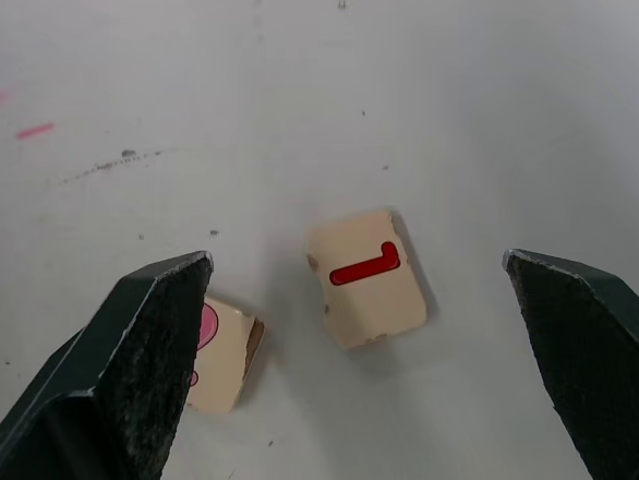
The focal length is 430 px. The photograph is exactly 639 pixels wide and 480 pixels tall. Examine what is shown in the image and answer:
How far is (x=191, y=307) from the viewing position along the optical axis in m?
0.088

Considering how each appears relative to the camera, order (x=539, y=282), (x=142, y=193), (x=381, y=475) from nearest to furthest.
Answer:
(x=539, y=282) → (x=381, y=475) → (x=142, y=193)

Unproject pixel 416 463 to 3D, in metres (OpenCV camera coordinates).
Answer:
(0.025, 0.057, 0.109)

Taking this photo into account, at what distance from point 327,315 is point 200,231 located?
45 millimetres

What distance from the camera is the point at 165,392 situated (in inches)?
2.90

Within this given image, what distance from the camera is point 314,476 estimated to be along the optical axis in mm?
108

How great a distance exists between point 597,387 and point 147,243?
0.374 feet

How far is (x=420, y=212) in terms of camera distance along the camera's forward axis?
13.1cm

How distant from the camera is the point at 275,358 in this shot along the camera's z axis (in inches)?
4.58

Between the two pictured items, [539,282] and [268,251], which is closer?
[539,282]

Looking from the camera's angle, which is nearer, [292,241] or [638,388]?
[638,388]

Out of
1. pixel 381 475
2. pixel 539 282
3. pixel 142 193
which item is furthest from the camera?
pixel 142 193

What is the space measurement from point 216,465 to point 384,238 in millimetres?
75

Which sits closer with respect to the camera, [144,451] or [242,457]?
[144,451]

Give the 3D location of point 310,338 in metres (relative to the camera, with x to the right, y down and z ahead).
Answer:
(-0.003, 0.027, 0.119)

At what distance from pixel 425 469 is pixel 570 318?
2.23 inches

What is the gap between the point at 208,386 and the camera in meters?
0.113

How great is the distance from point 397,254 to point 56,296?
3.87 inches

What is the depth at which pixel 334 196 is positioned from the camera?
13.2 cm

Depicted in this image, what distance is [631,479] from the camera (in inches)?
2.51

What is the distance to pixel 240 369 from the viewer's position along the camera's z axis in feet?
0.375

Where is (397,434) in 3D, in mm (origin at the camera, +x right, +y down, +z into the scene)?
(20, 51, 111)

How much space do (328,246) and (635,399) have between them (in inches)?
3.15
